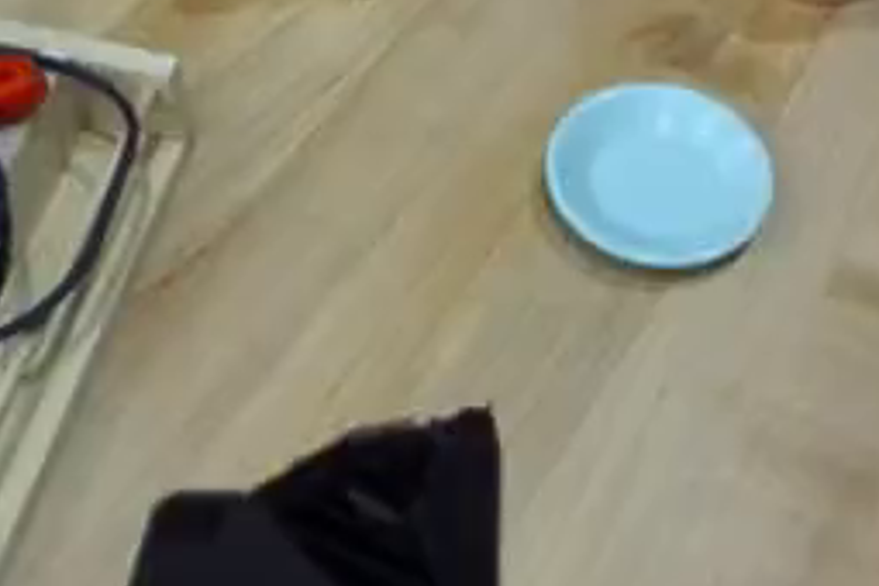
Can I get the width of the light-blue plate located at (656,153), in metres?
Maybe 0.078 metres.

